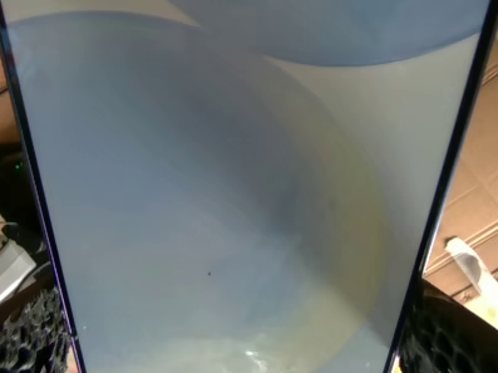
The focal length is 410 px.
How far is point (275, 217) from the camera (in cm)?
8.1
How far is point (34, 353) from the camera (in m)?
0.08
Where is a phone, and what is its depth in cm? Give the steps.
Position in the image: (241, 175)
Edge pixels: (25, 149), (459, 149)
Size in the image = 459 - 25 = 434 px
Real size ≈ 7.9 cm
Distance = focal length * real size / size in the image = 410 * 7.9 / 434 = 7.5 cm
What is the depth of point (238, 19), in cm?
6.5
